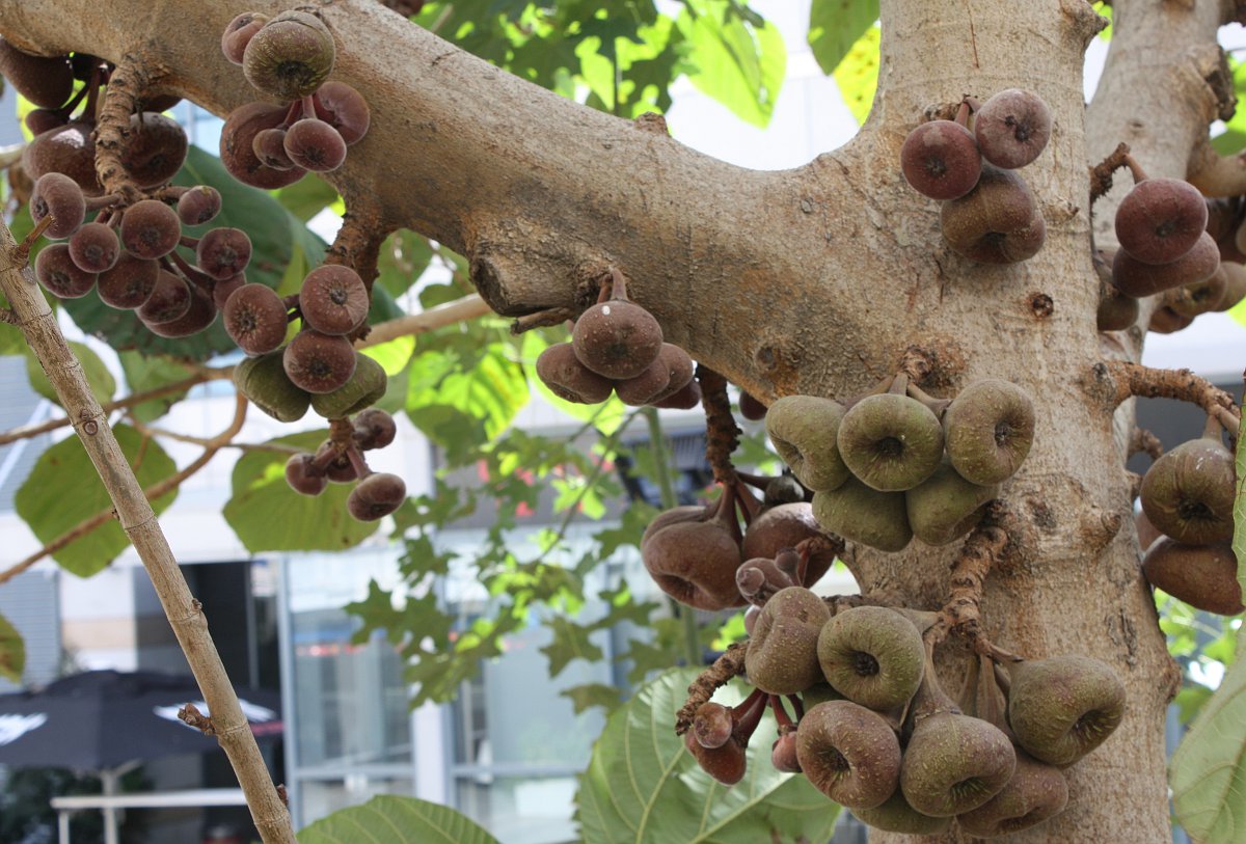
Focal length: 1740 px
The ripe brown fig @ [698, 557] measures 4.5 centimeters across.
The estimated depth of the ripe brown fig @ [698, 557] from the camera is 67.6 centimeters.
